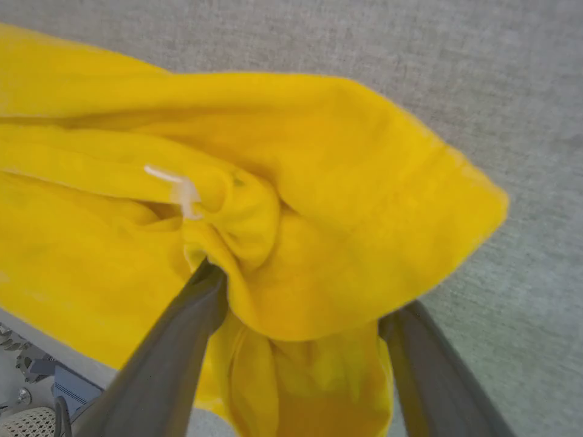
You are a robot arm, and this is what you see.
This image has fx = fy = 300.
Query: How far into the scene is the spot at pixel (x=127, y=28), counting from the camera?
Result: 10.3 cm.
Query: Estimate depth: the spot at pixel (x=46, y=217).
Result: 12.3 cm.
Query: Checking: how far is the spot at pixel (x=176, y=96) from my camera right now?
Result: 9.4 cm.
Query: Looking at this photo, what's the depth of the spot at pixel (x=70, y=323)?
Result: 12.5 cm.
